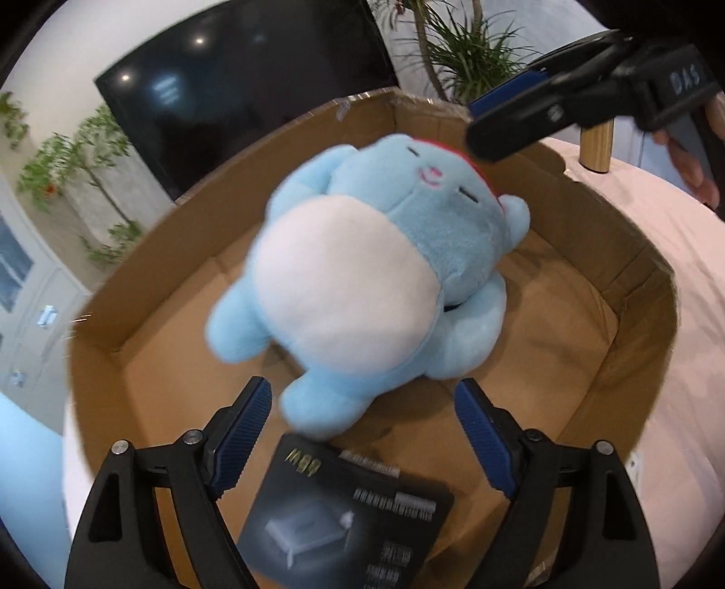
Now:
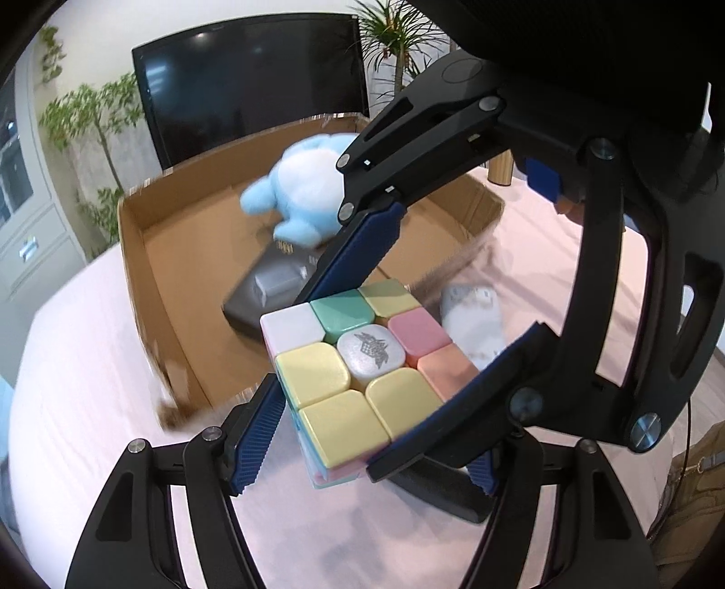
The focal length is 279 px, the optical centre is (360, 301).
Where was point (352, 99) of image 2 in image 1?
[373, 65]
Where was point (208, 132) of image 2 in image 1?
[212, 138]
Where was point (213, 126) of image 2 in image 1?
[216, 130]
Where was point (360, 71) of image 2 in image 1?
[374, 34]
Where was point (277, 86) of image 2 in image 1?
[280, 68]
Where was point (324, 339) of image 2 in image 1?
out of view
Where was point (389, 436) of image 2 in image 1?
out of view
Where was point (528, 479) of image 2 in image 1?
on the gripper
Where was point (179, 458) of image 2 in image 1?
on the gripper
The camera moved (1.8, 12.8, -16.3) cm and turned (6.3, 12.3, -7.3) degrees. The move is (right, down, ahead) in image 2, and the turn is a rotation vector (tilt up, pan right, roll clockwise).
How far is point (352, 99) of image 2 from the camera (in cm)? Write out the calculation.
Same point in image 1: (373, 65)
Lens distortion: too large to triangulate
Depth ≈ 114.9 cm
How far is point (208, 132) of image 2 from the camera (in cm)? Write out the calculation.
Same point in image 1: (212, 138)
Lens distortion: too large to triangulate
Depth ≈ 83.7 cm
